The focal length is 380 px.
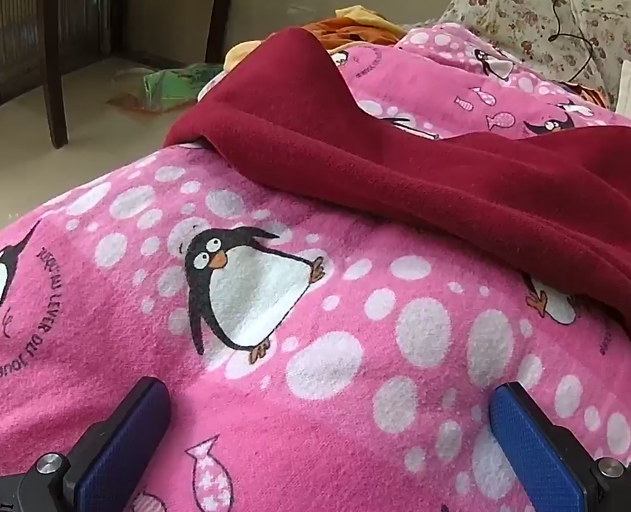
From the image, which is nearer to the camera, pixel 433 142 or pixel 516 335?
pixel 516 335

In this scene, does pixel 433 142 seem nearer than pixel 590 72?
Yes

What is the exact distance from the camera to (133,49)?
67.98 inches

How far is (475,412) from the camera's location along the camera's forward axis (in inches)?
3.65

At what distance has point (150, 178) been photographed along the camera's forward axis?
162mm

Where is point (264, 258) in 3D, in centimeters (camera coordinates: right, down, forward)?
(-1.8, 0.1, 13.3)

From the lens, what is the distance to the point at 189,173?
167 millimetres

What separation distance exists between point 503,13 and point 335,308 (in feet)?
2.834

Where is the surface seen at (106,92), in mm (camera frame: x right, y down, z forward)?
(-890, -709, 1358)

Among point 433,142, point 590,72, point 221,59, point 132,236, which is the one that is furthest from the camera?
point 221,59

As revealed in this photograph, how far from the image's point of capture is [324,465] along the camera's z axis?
0.078 m

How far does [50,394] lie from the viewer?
0.082 metres

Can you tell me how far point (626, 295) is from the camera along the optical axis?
120 millimetres

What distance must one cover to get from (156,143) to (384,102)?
42.48 inches

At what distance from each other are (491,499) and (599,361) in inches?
3.02

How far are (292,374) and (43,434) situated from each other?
7.1cm

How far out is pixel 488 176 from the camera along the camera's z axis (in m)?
0.151

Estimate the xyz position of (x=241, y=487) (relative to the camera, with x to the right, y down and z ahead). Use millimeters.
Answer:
(-17, 51, 72)

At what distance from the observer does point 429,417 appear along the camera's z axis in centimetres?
8.9

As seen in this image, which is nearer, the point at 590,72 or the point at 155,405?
the point at 155,405

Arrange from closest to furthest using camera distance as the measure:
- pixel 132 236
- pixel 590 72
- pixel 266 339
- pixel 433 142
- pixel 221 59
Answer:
pixel 266 339, pixel 132 236, pixel 433 142, pixel 590 72, pixel 221 59
